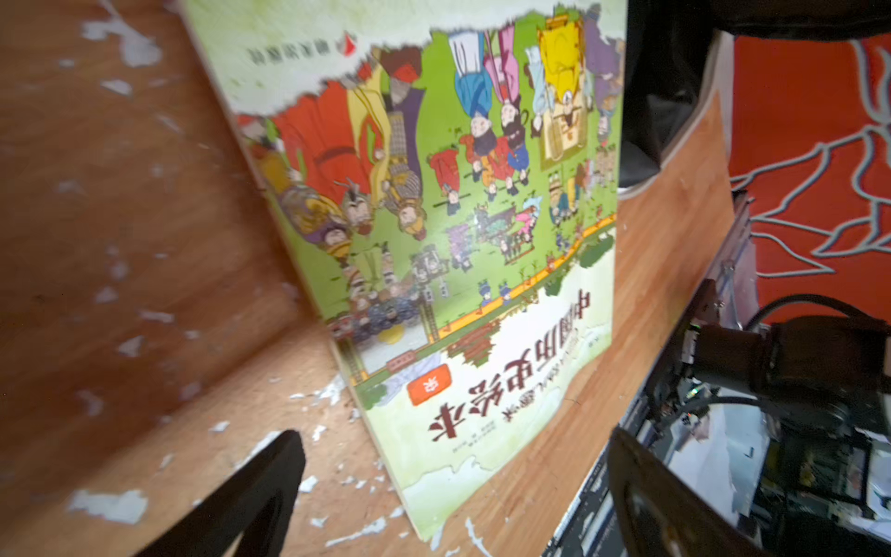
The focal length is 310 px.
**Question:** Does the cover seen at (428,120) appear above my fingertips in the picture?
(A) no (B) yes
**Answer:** (B)

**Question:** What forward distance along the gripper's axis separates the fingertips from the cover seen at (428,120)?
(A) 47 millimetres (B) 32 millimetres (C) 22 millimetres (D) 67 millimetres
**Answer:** (D)

